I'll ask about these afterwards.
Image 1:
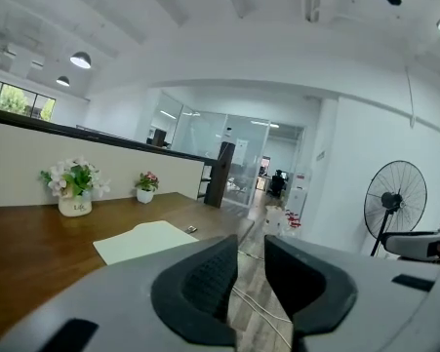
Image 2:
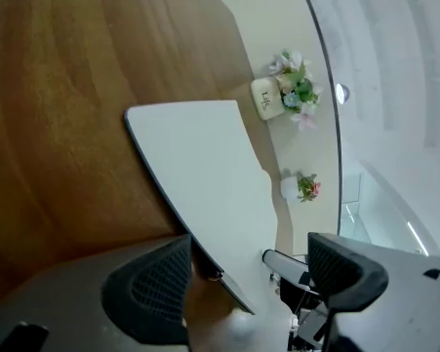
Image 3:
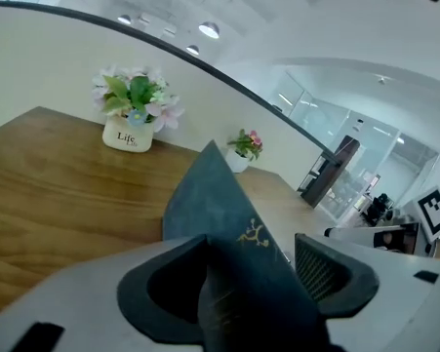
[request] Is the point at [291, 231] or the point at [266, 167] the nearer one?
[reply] The point at [291, 231]
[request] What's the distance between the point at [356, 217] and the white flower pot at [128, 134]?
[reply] 4.46 m
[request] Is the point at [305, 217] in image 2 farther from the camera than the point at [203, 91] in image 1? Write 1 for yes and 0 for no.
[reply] 0
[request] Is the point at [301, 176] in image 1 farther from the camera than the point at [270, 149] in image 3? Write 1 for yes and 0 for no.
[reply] 1
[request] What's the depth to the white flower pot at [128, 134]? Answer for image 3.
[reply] 0.32 m
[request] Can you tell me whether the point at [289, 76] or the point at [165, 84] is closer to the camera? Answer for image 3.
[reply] The point at [165, 84]
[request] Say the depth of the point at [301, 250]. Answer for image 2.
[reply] 0.80 m
